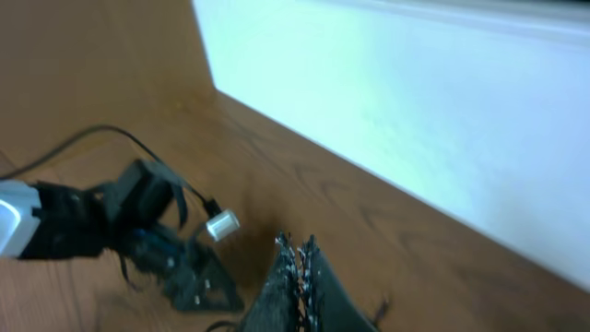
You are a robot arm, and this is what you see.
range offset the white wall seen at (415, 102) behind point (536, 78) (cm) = 14.9
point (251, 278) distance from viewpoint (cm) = 53.1
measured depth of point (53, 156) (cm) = 81.8
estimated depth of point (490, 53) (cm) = 39.9
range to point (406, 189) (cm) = 65.1
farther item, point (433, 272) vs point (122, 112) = point (122, 112)
